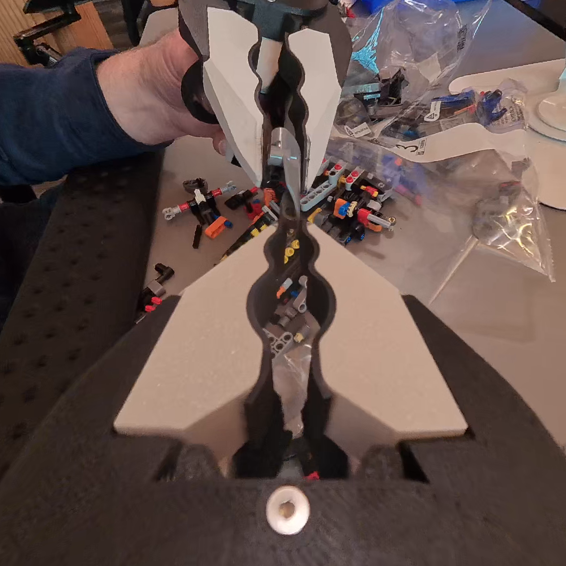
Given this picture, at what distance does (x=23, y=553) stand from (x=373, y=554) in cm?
4.6

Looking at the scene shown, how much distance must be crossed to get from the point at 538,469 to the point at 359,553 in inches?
1.33

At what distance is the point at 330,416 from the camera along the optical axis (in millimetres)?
73

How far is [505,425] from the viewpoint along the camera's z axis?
0.07 metres

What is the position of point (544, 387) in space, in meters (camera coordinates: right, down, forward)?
(0.153, 0.060, 0.211)

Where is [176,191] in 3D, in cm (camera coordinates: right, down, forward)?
(-10.6, -9.3, 35.9)

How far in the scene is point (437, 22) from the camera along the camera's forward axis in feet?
0.87

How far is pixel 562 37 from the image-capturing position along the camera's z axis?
0.43 m

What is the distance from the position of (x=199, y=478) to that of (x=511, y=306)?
0.816ft

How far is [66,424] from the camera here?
0.219ft

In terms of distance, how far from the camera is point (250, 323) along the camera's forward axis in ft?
0.29

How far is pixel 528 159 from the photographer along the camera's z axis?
0.26 meters

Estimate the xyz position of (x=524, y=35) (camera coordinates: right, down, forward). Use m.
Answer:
(0.314, -0.323, 0.441)

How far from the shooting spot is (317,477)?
200 mm

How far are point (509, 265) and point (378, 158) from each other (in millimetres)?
130

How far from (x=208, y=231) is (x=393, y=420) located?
270 millimetres

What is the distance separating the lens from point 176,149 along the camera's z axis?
399 millimetres
